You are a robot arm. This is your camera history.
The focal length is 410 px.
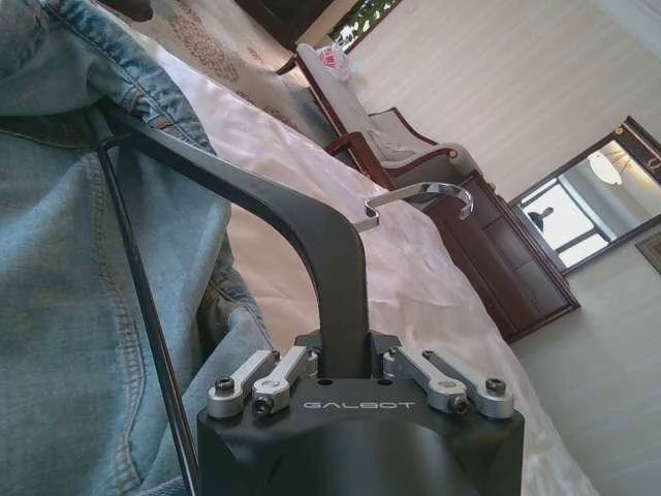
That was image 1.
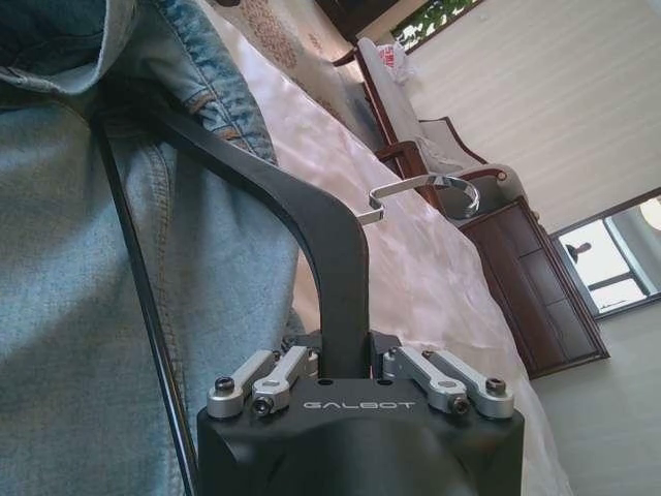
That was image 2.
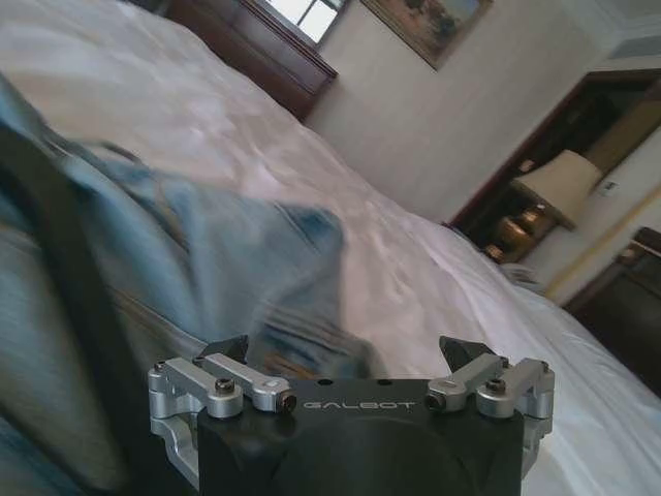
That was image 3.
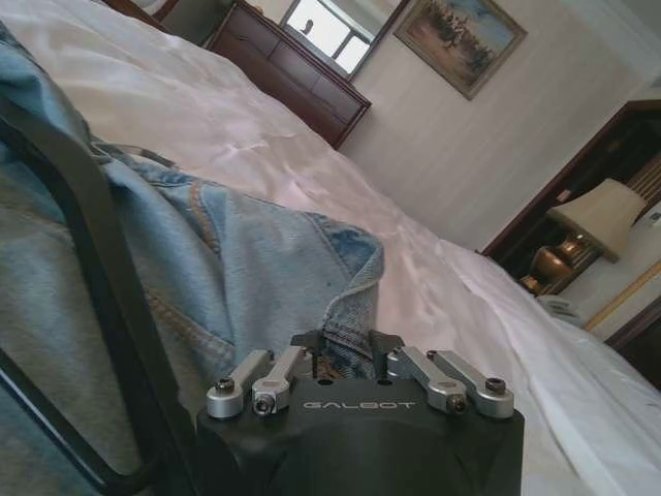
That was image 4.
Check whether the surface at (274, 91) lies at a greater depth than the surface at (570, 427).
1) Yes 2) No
1
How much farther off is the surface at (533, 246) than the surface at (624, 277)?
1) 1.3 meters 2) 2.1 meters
1
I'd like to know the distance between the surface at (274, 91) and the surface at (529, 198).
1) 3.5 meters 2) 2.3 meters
2
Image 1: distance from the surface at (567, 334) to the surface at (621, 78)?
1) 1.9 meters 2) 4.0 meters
1
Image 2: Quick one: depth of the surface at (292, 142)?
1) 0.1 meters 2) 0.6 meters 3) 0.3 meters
2
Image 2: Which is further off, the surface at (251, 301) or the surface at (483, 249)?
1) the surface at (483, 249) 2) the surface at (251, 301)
1
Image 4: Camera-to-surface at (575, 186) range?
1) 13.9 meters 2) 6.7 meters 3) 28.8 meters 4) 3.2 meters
4
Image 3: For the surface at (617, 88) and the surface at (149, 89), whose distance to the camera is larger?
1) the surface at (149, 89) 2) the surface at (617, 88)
2
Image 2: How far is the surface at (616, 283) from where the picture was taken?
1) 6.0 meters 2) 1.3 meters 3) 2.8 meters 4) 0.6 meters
3
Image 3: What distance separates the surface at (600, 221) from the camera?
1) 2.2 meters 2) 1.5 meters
1
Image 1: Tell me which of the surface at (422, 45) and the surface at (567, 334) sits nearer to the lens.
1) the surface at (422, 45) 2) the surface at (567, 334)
2
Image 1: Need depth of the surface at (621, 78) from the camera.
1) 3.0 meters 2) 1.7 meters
1
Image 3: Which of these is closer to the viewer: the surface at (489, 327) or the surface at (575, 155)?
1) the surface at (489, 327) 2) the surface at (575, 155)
1
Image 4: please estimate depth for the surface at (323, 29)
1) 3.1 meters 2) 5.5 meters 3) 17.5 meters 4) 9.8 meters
1
